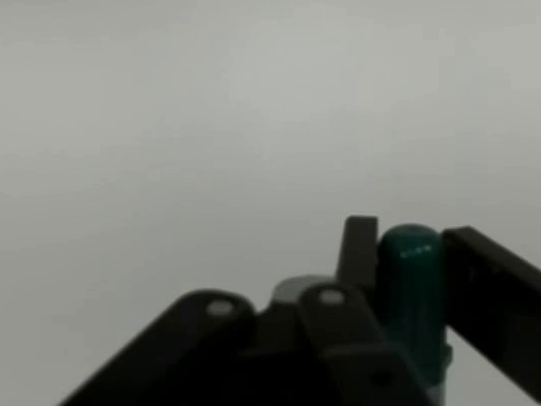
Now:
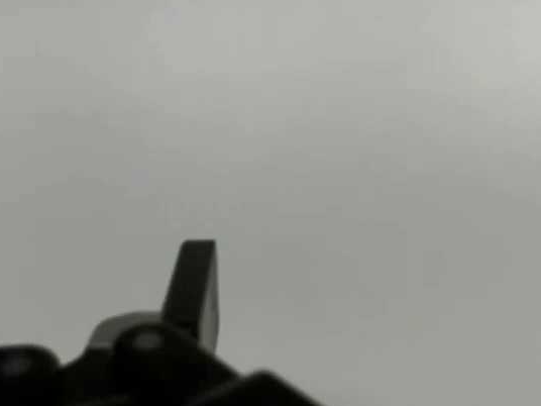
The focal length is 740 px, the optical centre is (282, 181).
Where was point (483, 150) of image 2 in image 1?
out of view
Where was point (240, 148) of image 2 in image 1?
[378, 145]
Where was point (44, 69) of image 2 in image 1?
[129, 91]
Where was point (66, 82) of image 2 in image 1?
[156, 102]
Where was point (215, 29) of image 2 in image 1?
[322, 4]
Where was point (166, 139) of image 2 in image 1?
[286, 150]
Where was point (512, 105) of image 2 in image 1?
out of view
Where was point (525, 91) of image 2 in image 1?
out of view
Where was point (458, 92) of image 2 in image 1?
out of view
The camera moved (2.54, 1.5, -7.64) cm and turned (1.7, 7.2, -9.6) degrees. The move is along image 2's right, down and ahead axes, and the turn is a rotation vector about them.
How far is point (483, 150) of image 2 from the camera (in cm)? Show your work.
In image 1: out of view, so can't triangulate
Estimated depth ≈ 43.3 cm
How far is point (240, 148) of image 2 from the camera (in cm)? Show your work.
In image 1: (378, 145)
Lens distortion: small
Corrected for the turn = (378, 145) rotated by (-1.7, -7.2, 9.6) degrees = (288, 176)
Disparity in x = 288 - 240 = 48 px
Pixels from centre = 288 - 282 = 6 px
Depth = (focal length * move right - pixels from centre * move ahead) / disparity = (740 * 2.54 - 6 * (-7.64)) / 48 = (1879.6 - (-45.84)) / 48 = 1925.44 / 48 = 40.1 cm
